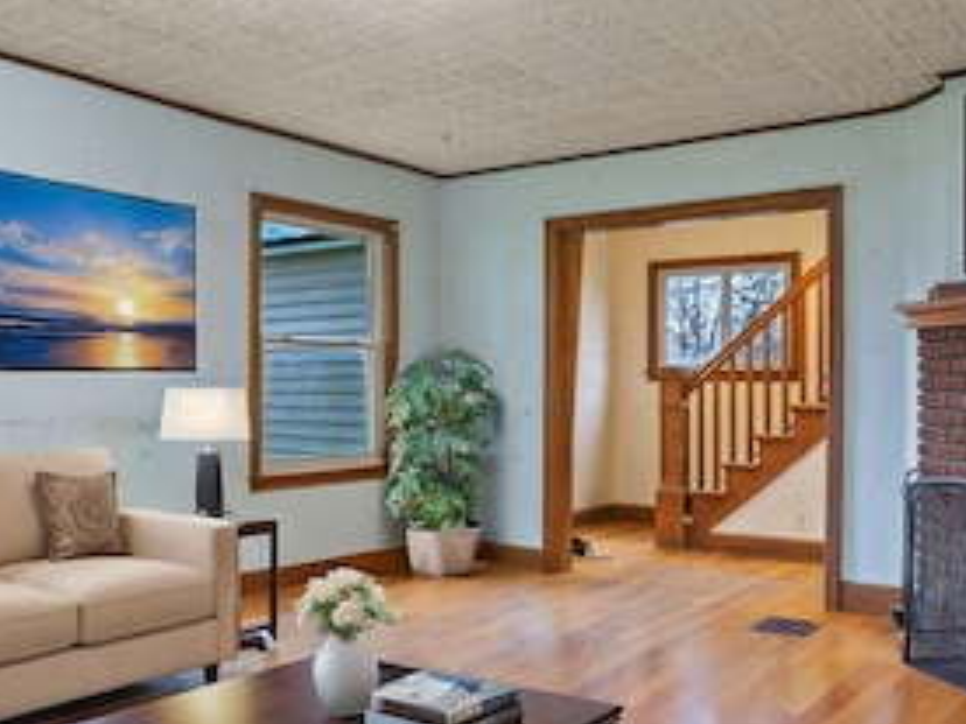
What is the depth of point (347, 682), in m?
2.564
